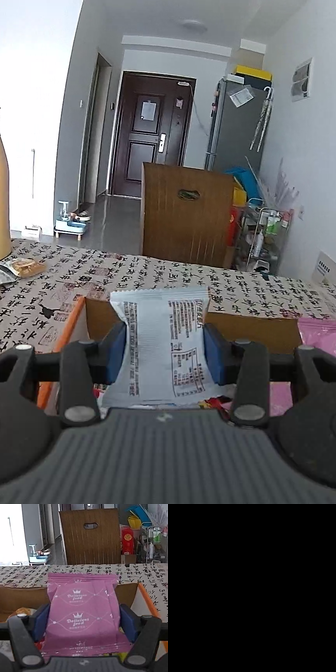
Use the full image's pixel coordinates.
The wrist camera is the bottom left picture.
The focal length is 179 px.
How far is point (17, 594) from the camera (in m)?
0.350
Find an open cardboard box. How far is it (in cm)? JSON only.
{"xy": [17, 595], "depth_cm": 35.1}
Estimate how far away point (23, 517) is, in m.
2.626
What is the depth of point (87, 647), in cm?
10.9
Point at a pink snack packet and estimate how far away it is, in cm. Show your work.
Location: (84, 615)
Endpoints: (49, 614), (119, 615)
Size in the image = √((119 - 49)² + (615 - 614)²) = 70 px
Real size ≈ 5.1 cm
Distance = focal length · real size / size in the image = 179 · 5.1 / 70 = 13.0 cm
